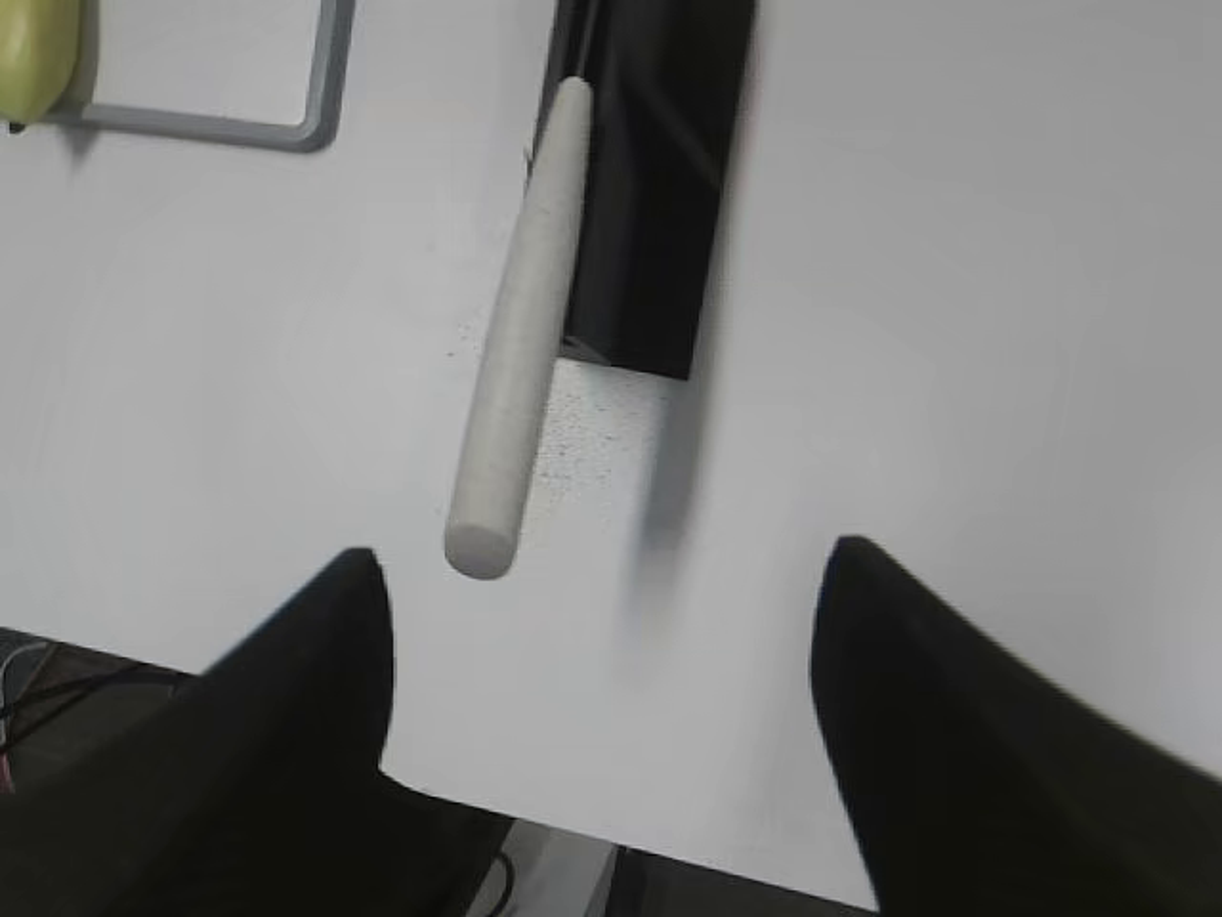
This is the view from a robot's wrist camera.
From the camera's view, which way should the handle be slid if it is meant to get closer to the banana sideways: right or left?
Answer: left
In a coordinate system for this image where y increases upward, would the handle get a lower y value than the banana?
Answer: yes
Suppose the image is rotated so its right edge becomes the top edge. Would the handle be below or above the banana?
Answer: above
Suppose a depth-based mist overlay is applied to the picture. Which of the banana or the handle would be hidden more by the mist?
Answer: the banana
